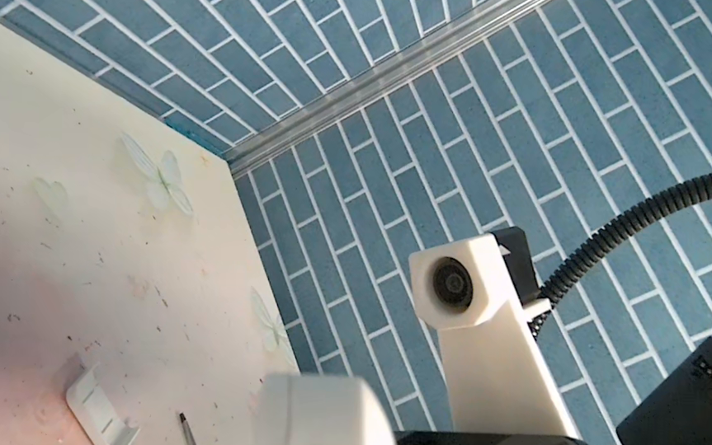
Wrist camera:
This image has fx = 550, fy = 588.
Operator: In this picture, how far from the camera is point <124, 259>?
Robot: 47.4cm.
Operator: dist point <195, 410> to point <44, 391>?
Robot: 16.4cm.
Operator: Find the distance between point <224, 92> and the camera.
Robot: 73.6cm.
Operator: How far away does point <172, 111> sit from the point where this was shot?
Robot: 72.2cm.
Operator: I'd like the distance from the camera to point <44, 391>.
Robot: 33.8cm.
